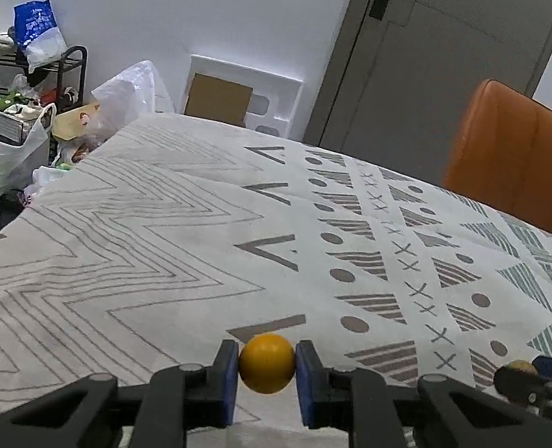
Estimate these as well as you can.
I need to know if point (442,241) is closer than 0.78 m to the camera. yes
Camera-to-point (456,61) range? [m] roughly 1.49 m
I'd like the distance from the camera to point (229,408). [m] roughly 0.10 m
